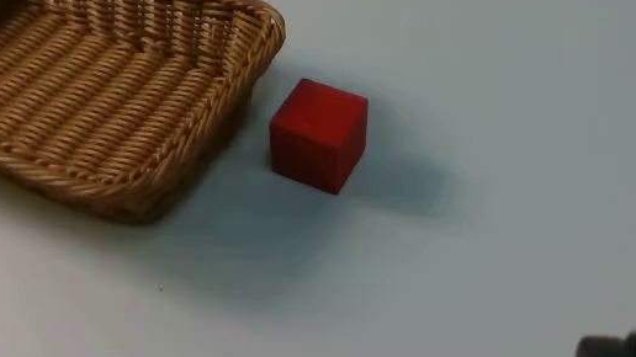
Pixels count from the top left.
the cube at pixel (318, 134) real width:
6.7 centimetres
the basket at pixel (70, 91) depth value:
55.9 centimetres
